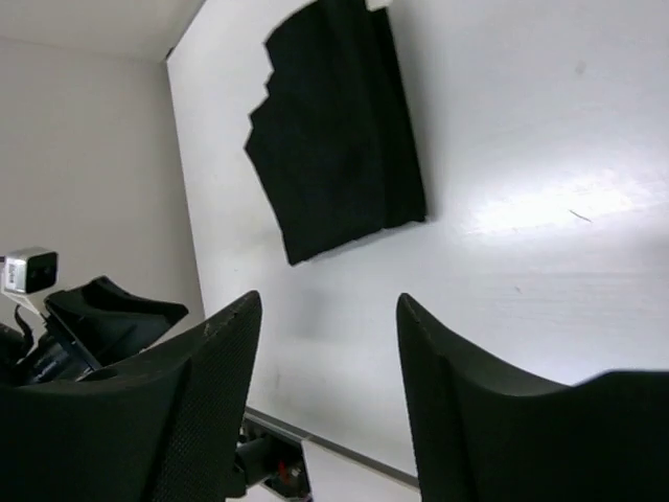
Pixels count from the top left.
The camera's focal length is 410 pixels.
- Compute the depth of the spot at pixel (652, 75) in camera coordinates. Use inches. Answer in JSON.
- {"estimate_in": 9.4}
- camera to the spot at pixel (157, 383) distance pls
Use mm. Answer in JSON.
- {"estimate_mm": 71}
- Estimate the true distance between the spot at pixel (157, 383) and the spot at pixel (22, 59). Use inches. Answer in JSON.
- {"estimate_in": 37.4}
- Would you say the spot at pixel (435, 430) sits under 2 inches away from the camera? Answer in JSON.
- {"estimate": false}
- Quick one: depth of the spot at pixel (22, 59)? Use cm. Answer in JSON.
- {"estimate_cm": 74.5}
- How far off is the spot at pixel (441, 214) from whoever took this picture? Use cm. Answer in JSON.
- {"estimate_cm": 36.8}
